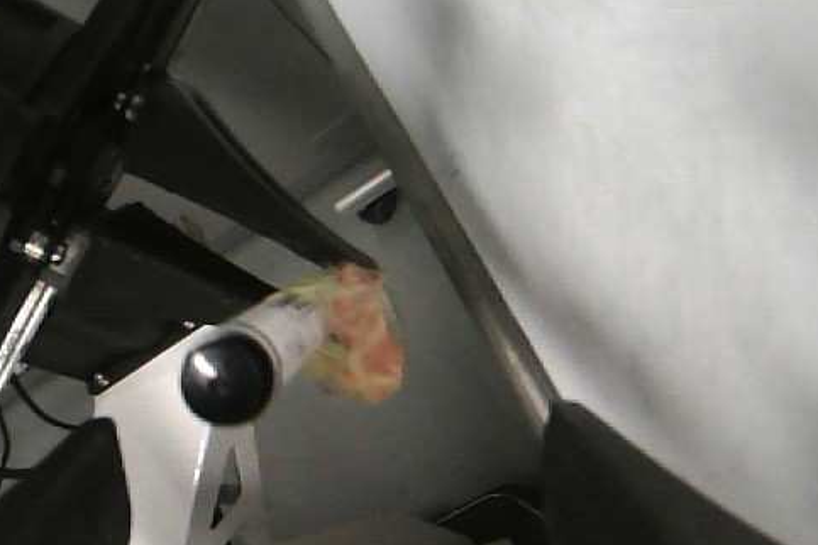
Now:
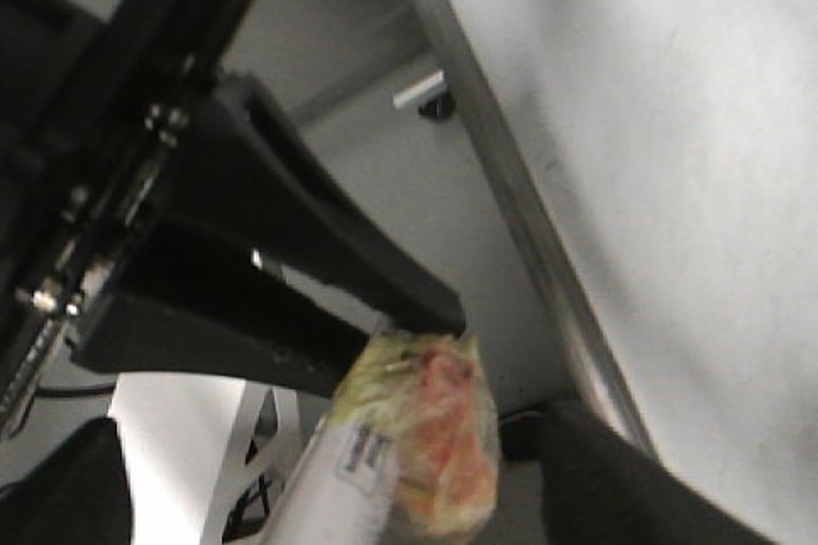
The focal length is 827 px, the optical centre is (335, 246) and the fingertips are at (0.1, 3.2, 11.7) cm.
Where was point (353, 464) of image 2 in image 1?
[283, 305]
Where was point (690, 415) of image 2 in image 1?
[578, 352]
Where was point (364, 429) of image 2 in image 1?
[292, 296]
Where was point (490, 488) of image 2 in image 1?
[397, 361]
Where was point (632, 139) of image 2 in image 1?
[508, 132]
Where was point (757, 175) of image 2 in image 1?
[594, 133]
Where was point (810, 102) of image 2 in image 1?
[619, 66]
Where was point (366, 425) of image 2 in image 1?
[293, 294]
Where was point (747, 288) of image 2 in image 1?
[600, 227]
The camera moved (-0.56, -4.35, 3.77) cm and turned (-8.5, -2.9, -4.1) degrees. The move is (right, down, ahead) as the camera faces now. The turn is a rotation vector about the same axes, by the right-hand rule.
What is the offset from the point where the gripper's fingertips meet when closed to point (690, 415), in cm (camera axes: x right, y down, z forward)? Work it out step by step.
Same point in image 1: (578, 352)
Lens distortion: small
Without the rotation = (578, 352) rotated by (8.5, 2.9, 4.1) degrees = (618, 248)
Shift in y = 248 - 415 = -167 px
Pixels from centre = 248 - 246 = 2 px
Depth = (focal length · move down - pixels from centre · move ahead) / shift = (827 · (-4.35) - 2 · 3.77) / (-167) = (-3597.45 - 7.54) / (-167) = -3604.99 / (-167) = 21.6 cm
Right of the camera = (x - centre x) · depth / focal length = (690 - 335) · 21.6 / 827 = 9.3 cm
Down from the camera = (y - centre y) · depth / focal length = (415 - 246) · 21.6 / 827 = 4.4 cm
Offset = (right, down, depth) - fingertips = (9.3, 4.4, 21.6) - (0.1, 3.2, 11.7) = (9.2, 1.2, 9.9) cm
Between the fingers? no
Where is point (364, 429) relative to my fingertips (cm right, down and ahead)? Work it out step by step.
Same point in image 1: (292, 296)
Lens distortion: small
Without the rotation = (292, 296) rotated by (8.5, 2.9, 4.1) degrees = (335, 171)
Shift in y = 171 - 429 = -258 px
Pixels from centre = 171 - 246 = -75 px
Depth = (focal length · move down - pixels from centre · move ahead) / shift = (827 · (-4.35) - (-75) · 3.77) / (-258) = (-3597.45 - (-282.75)) / (-258) = -3314.7 / (-258) = 12.8 cm
Right of the camera = (x - centre x) · depth / focal length = (364 - 335) · 12.8 / 827 = 0.4 cm
Down from the camera = (y - centre y) · depth / focal length = (429 - 246) · 12.8 / 827 = 2.8 cm
Offset = (right, down, depth) - fingertips = (0.4, 2.8, 12.8) - (0.1, 3.2, 11.7) = (0.3, -0.4, 1.1) cm
Between the fingers? maybe
